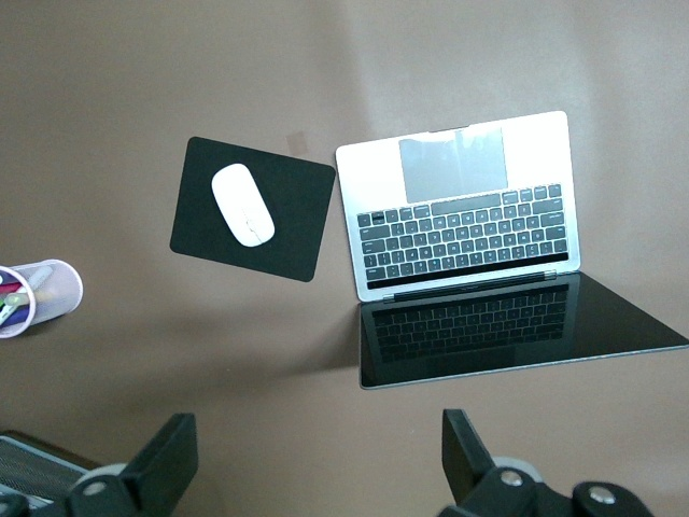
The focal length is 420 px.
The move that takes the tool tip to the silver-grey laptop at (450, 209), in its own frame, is 14.6 centimetres right, 9.9 centimetres up and 40.0 centimetres forward.
